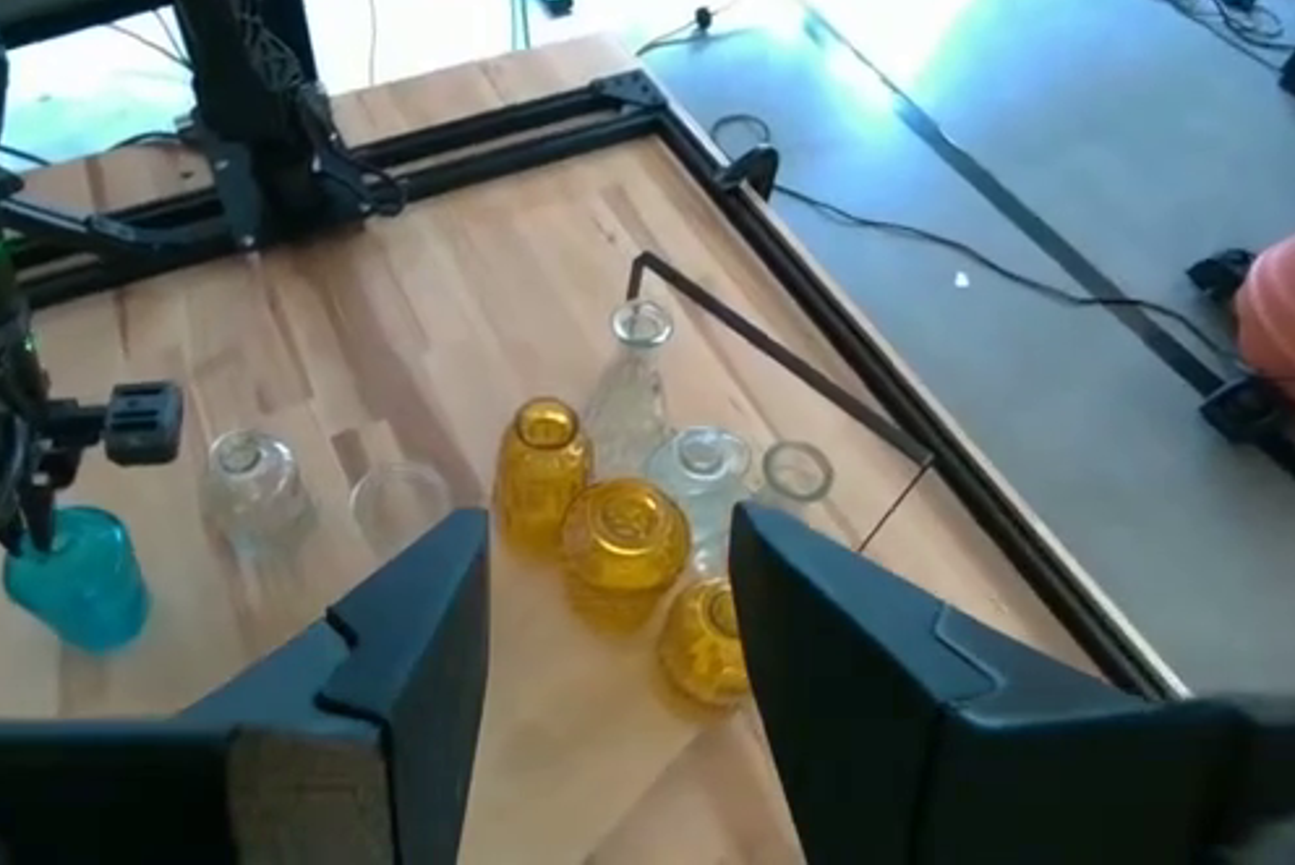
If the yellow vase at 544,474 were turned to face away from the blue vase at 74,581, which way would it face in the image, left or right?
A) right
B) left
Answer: A
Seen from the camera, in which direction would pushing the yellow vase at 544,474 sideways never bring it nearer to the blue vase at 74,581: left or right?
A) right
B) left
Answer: A
